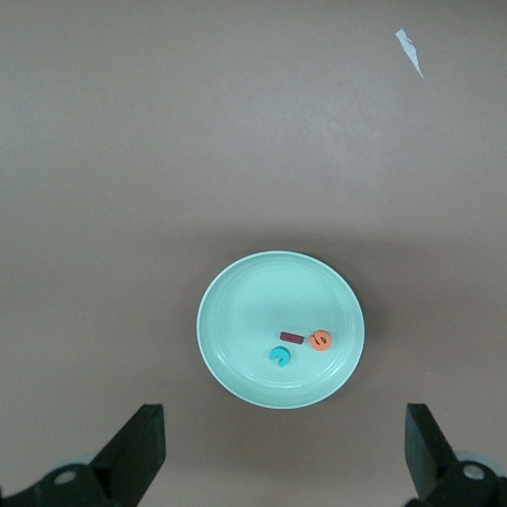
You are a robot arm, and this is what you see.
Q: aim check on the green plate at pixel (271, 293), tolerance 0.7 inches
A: No
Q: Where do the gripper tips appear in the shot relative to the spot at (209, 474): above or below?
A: Above
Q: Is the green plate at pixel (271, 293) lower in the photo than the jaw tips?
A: No
